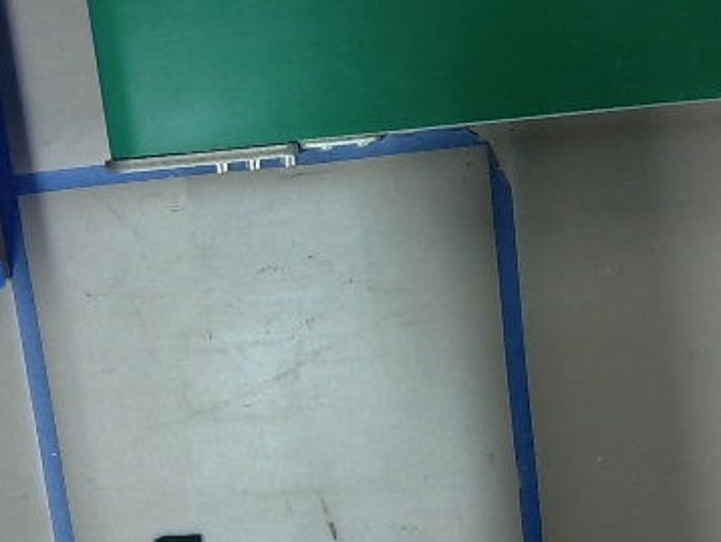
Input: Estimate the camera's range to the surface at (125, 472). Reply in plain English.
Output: The surface at (125, 472) appears at a camera distance of 49.2 centimeters.
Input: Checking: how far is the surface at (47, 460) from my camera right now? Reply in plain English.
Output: From the viewpoint of this photo, the surface at (47, 460) is 49.3 centimeters away.
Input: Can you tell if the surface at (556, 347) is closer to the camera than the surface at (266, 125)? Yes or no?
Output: no
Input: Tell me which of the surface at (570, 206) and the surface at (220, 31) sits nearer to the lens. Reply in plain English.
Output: Between the surface at (220, 31) and the surface at (570, 206), the nearer to the camera turns out to be the surface at (220, 31).
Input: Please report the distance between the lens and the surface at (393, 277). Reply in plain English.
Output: In camera coordinates, the surface at (393, 277) has a depth of 46.1 centimeters.
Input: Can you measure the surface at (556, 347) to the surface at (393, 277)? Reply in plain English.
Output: The 3D distance between the surface at (556, 347) and the surface at (393, 277) comes to 8.9 centimeters.
